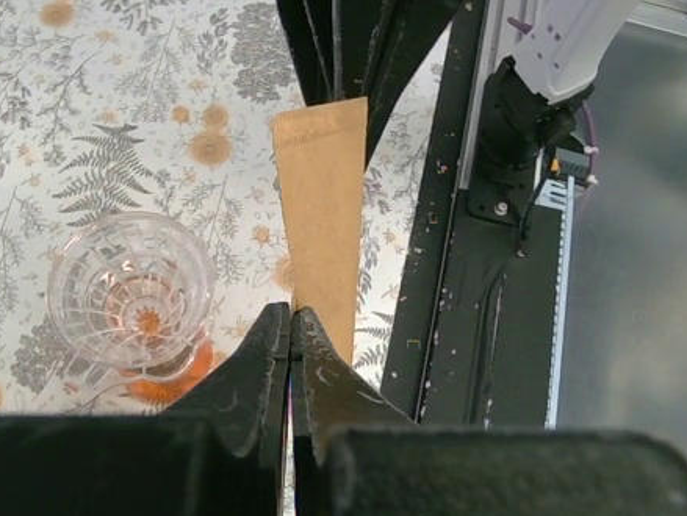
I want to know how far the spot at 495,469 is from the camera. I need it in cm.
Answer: 3.3 cm.
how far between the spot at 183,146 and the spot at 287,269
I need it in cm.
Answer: 18.3 cm.
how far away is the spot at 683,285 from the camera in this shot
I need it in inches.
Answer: 27.1 in.
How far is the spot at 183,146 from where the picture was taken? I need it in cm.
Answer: 65.9 cm.
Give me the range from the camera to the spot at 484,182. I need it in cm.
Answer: 68.9 cm.
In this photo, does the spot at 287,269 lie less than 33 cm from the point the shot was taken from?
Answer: No.
